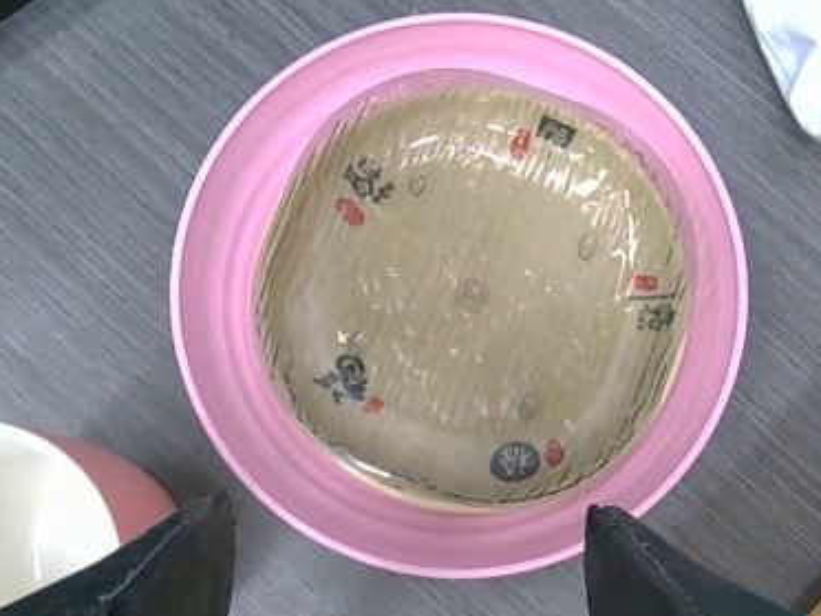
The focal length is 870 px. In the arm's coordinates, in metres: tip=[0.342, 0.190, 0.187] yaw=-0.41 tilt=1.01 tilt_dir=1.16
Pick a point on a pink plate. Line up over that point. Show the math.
Pink plate: at (378, 528)
Where the gripper would land: (414, 531)
Offset right in the image: about -0.012 m
Offset up in the image: about 0.001 m
Image right, in the arm's axes = (cos(yaw), sin(yaw)) = (cos(-0.41), sin(-0.41)) = (0.917, -0.399)
Image up, in the arm's axes = (-sin(yaw), cos(yaw)) = (0.399, 0.917)
Move = offset right * image right + offset up * image up = -0.012 * (0.917, -0.399) + 0.001 * (0.399, 0.917) = (-0.011, 0.006) m
Goal = tip + move = (0.342, 0.190) + (-0.011, 0.006) = (0.331, 0.196) m
Length of the move = sqrt((-0.011)^2 + 0.006^2) = 0.013 m
Lined up before the move (within 0.02 m)? 0.013 < 0.02, so yes
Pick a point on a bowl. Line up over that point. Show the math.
Bowl: at (338, 391)
Where the gripper would land: (414, 531)
Offset right in the image: about -0.027 m
Offset up in the image: about 0.049 m
Image right, in the arm's axes = (cos(yaw), sin(yaw)) = (cos(-0.41), sin(-0.41)) = (0.917, -0.399)
Image up, in the arm's axes = (-sin(yaw), cos(yaw)) = (0.399, 0.917)
Move = offset right * image right + offset up * image up = -0.027 * (0.917, -0.399) + 0.049 * (0.399, 0.917) = (-0.005, 0.056) m
Goal = tip + move = (0.342, 0.190) + (-0.005, 0.056) = (0.337, 0.246) m
Length of the move = sqrt((-0.005)^2 + 0.056^2) = 0.056 m
Lined up before the move (within 0.02 m)? 0.056 >= 0.02, so no
